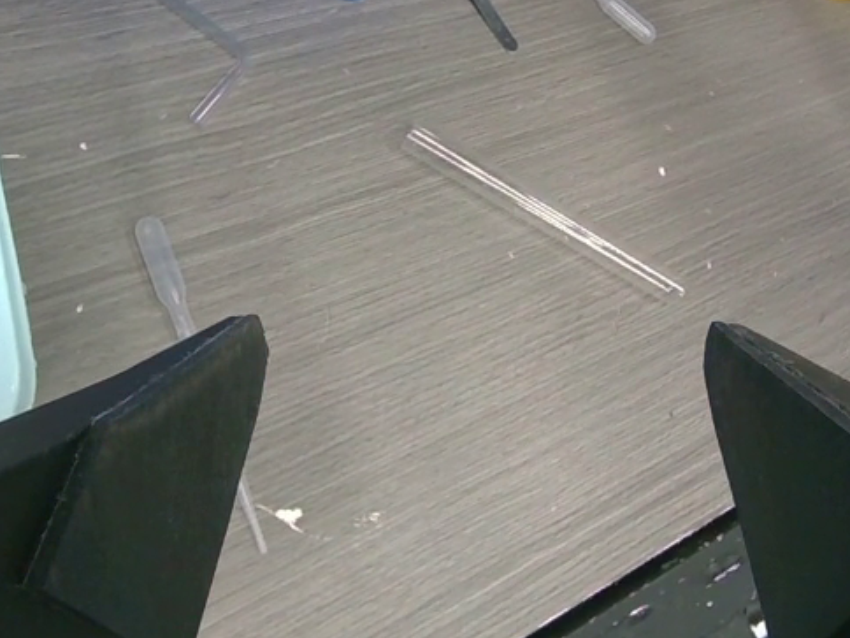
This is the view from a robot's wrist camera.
- Please estimate how far the plastic pipette seen at <164, 262> lies ahead of the gripper tips along its pointing axis. (Unit: inches) No need to be exact. Return JSON.
- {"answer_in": 5}
- Which way should the end effector shift to line up with the plastic pipette seen at <164, 262>, left or right? Return JSON.
- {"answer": "left"}
